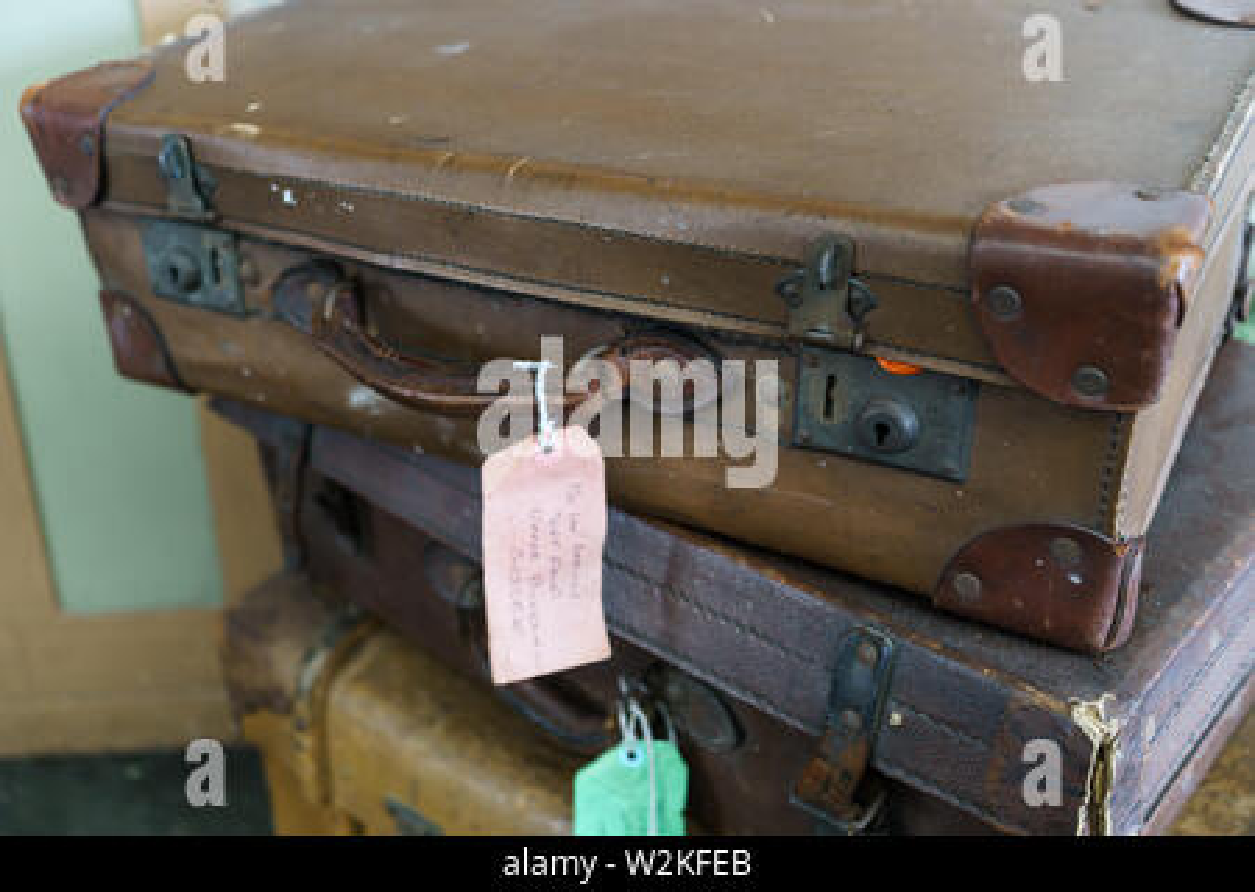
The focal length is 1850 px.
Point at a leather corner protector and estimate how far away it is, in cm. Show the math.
Location: (1089, 288)
Edges: (1005, 369), (1192, 193)
Apparent size = sqrt((1192 - 1005)**2 + (369 - 193)**2) = 257 px
True size ~ 8.7 cm
Distance from the camera = focal length * true size / apparent size = 1850 * 8.7 / 257 = 62.6 cm
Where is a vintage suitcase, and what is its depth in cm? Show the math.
Location: (380, 728)
Edges: (224, 645), (567, 829)
Apparent size = sqrt((567 - 224)**2 + (829 - 645)**2) = 389 px
True size ~ 19.7 cm
Distance from the camera = focal length * true size / apparent size = 1850 * 19.7 / 389 = 93.7 cm
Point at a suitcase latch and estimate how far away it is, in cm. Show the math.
Location: (849, 737)
Edges: (832, 832), (868, 628)
Apparent size = sqrt((868 - 832)**2 + (832 - 628)**2) = 207 px
True size ~ 8.0 cm
Distance from the camera = focal length * true size / apparent size = 1850 * 8.0 / 207 = 71.5 cm
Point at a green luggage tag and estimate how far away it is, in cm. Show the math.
Location: (634, 784)
Edges: (606, 834), (667, 720)
Apparent size = sqrt((667 - 606)**2 + (834 - 720)**2) = 129 px
True size ~ 5.7 cm
Distance from the camera = focal length * true size / apparent size = 1850 * 5.7 / 129 = 81.7 cm
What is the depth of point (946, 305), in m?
0.66
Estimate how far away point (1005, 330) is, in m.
0.64
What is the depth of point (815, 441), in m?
0.71
